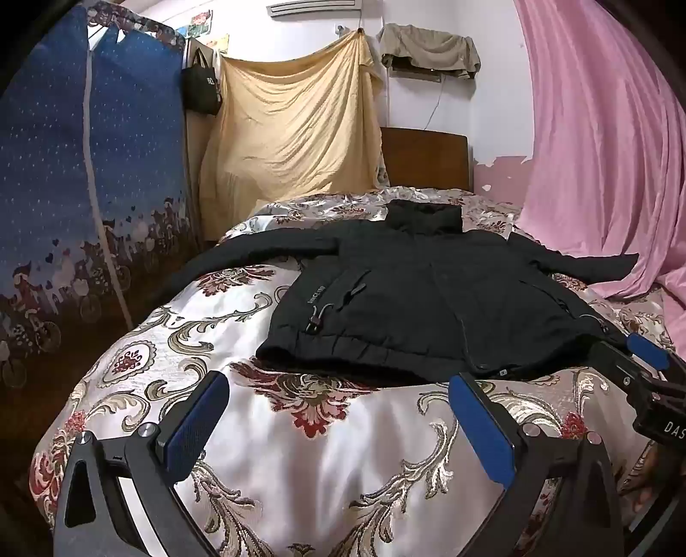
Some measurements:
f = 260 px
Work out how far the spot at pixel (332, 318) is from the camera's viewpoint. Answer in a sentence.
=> That's 31.3 cm.
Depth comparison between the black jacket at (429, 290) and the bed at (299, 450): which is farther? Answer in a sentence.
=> The black jacket is more distant.
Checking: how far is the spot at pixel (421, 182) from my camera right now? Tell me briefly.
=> Estimated at 176.1 cm.
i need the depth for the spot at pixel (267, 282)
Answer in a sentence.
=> I'd estimate 42.9 cm.
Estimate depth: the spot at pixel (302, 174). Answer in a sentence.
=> It's about 136.1 cm away.
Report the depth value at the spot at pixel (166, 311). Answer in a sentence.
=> Its depth is about 34.9 cm.
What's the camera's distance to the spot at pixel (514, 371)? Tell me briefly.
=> About 22.2 cm from the camera.
